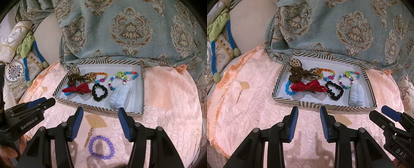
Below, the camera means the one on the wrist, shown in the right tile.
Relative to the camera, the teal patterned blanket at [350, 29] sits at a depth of 0.312 m.
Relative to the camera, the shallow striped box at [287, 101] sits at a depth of 0.214 m.
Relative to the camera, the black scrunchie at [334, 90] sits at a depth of 0.274 m.
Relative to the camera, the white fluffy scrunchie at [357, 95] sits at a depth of 0.228 m.
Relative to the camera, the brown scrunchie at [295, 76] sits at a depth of 0.272 m.
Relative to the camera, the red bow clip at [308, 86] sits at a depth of 0.247 m.
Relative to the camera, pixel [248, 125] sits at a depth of 0.167 m.
